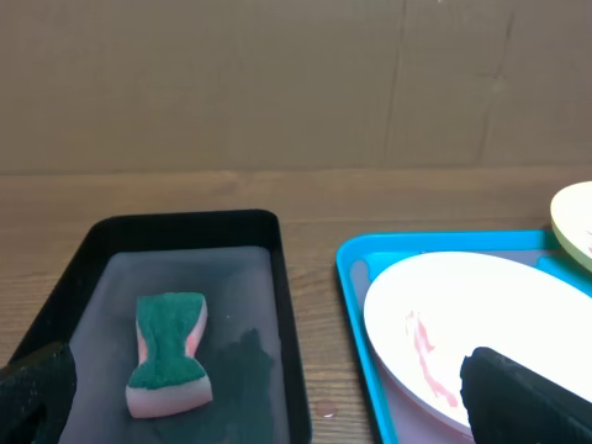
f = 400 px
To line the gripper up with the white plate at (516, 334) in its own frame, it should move 8 inches to the right and 6 inches down.
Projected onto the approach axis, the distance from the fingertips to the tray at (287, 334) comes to 6 inches.
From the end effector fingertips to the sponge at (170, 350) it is 8 inches.
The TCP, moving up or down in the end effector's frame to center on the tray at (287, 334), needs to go 5 inches down.
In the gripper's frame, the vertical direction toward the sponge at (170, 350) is down.
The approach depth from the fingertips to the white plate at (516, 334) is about 7 inches.
